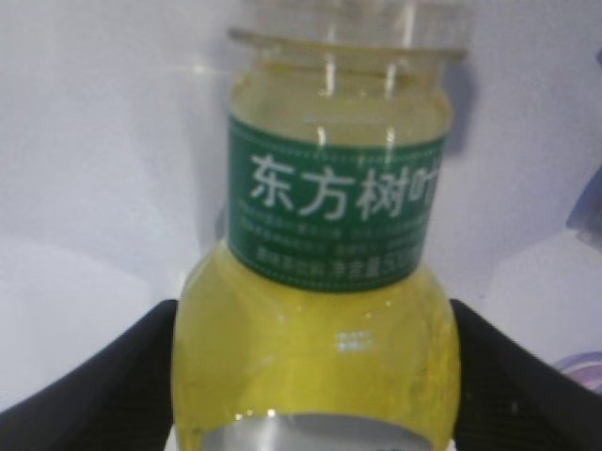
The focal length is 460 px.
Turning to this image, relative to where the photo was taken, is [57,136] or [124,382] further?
[57,136]

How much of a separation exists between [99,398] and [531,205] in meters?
0.12

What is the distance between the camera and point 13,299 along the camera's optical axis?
5.65 inches

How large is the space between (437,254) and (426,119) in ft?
0.14

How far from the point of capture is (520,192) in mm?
128

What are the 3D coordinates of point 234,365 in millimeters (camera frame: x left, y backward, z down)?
(12, -83, 28)

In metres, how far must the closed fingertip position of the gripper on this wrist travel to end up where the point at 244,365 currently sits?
0.04

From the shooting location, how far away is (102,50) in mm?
109

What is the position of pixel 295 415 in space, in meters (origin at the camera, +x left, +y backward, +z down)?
(0.001, -0.080, 0.035)

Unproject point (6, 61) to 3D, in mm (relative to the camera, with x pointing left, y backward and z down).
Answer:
(70, -110, -35)

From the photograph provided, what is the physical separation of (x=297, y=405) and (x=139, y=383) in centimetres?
3.3

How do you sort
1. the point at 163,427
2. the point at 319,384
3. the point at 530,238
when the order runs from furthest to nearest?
the point at 530,238
the point at 163,427
the point at 319,384

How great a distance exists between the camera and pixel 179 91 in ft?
0.37

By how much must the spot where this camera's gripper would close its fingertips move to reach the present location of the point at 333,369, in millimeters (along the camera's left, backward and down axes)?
(-3, 40, -8)

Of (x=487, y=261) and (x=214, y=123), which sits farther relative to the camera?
(x=487, y=261)

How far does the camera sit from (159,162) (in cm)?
12.2

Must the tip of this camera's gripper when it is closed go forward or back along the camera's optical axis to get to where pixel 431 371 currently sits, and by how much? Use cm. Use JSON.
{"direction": "back", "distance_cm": 3.0}

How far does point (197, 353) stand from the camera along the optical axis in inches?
3.53

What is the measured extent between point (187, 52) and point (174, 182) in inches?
1.36

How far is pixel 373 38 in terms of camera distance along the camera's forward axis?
108mm

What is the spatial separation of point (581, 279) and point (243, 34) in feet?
0.40

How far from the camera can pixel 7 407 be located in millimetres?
166

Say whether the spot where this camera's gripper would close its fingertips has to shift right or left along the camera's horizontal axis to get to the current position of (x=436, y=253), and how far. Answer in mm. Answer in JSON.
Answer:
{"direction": "right", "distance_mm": 37}

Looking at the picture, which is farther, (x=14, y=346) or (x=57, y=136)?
(x=14, y=346)

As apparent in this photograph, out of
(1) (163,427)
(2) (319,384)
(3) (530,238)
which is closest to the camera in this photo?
(2) (319,384)

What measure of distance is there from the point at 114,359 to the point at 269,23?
0.08 meters

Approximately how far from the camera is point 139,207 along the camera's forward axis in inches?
5.07
